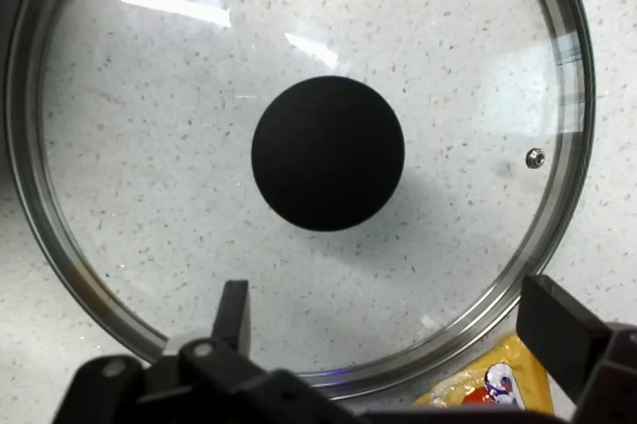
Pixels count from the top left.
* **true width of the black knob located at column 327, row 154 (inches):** 2.2
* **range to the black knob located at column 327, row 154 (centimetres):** 18.2
